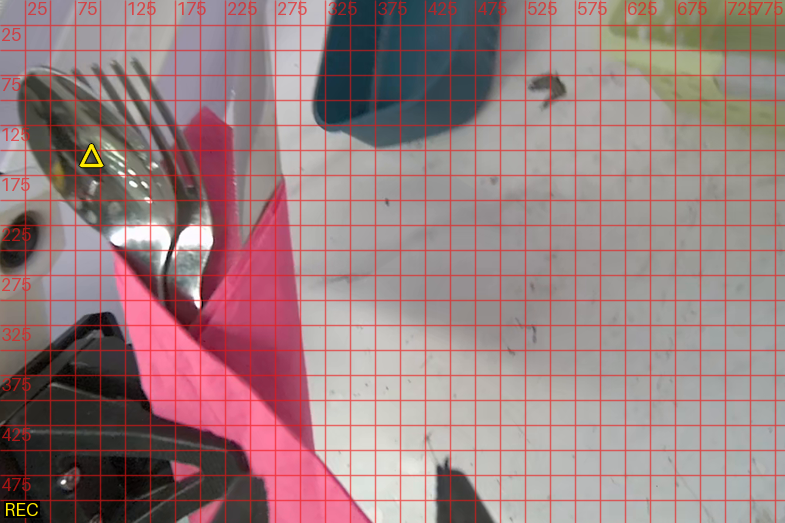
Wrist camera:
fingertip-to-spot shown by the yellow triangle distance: 11 cm
